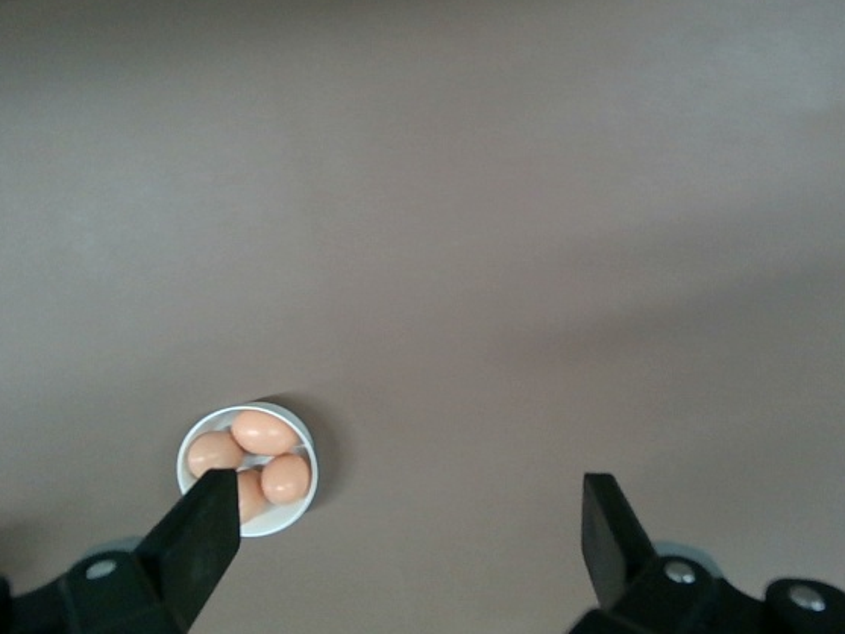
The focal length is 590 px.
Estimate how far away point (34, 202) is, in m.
0.519
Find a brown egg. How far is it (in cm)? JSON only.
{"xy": [260, 433], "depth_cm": 50.3}
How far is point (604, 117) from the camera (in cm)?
52.8
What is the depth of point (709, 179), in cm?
53.8
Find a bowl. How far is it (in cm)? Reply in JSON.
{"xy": [273, 519], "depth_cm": 52.3}
